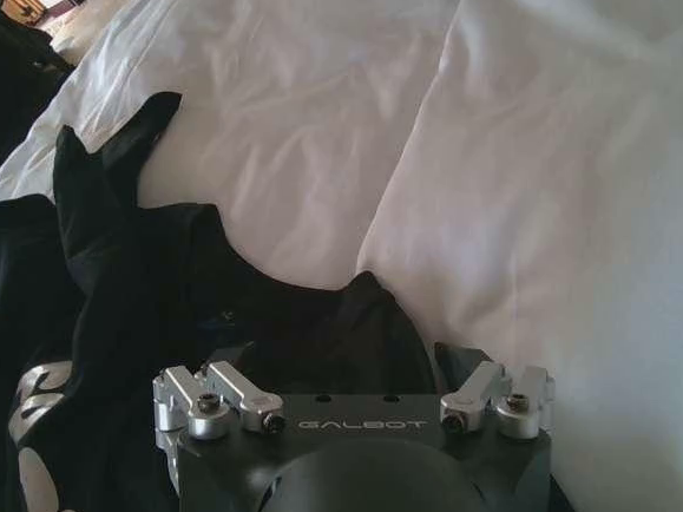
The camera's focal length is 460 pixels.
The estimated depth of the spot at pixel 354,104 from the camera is 34.0 cm.
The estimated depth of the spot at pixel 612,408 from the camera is 16.5 cm.
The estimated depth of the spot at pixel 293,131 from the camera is 35.8 cm.
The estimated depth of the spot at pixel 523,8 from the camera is 30.1 cm.
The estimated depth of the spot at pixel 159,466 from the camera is 23.0 cm.
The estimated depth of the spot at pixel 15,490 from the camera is 23.6 cm.
